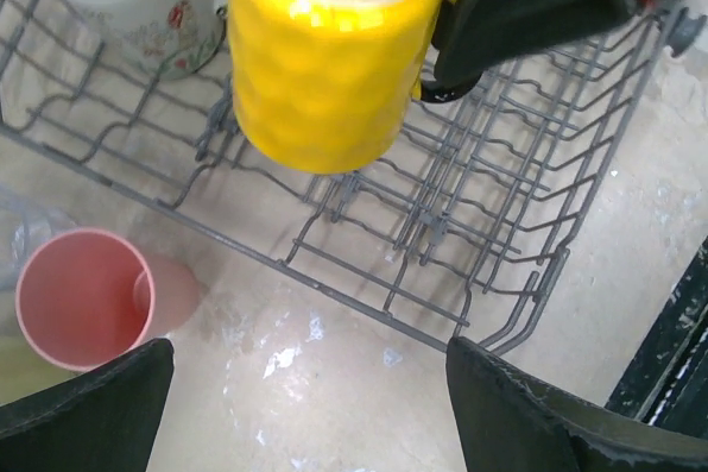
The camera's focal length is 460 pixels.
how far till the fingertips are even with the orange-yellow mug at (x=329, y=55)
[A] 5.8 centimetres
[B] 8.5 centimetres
[B]
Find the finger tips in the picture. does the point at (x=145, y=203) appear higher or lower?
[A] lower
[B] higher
[B]
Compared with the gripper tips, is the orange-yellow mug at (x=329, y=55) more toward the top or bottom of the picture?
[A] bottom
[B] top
[B]
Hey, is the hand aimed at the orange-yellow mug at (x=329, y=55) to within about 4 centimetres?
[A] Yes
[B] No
[B]
